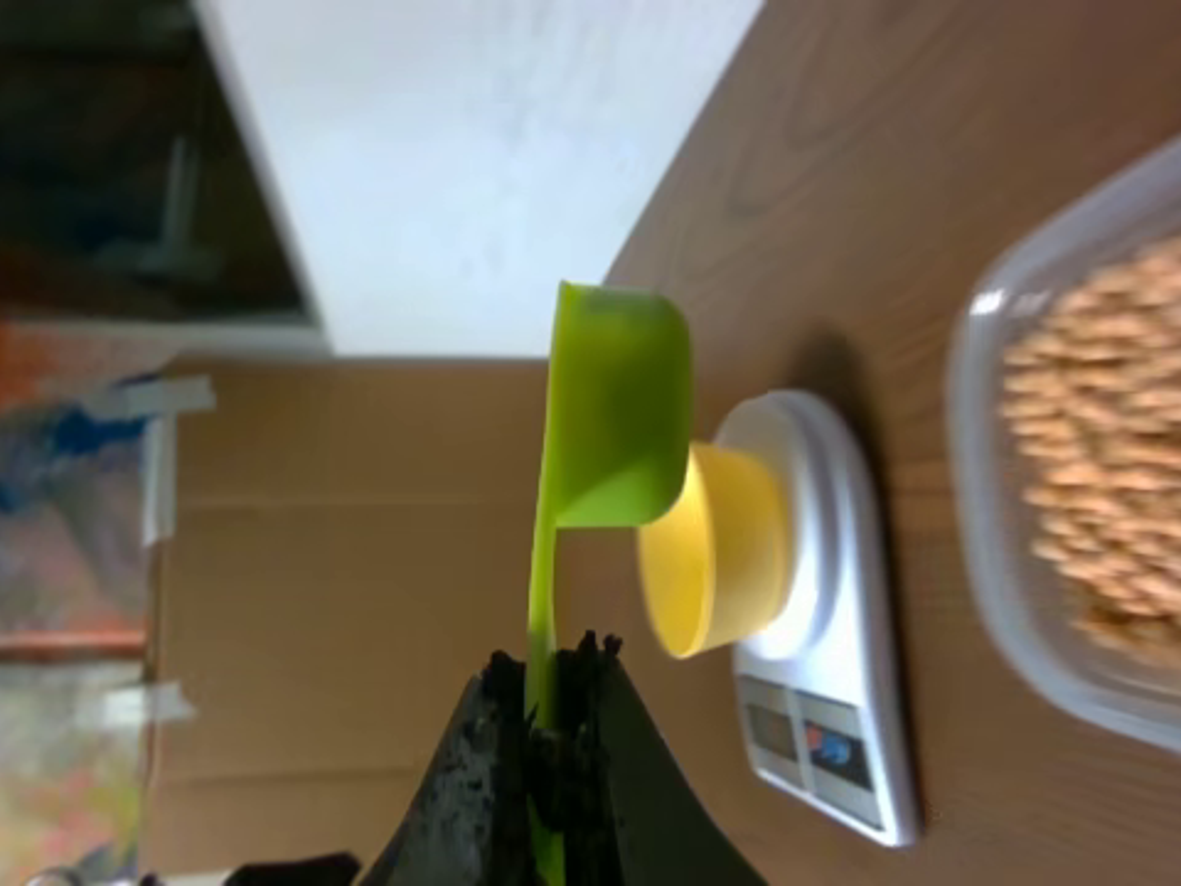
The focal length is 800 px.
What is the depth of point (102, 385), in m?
1.19
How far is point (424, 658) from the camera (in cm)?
116.4
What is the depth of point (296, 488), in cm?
118.5
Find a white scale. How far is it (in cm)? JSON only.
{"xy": [813, 665], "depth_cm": 40.1}
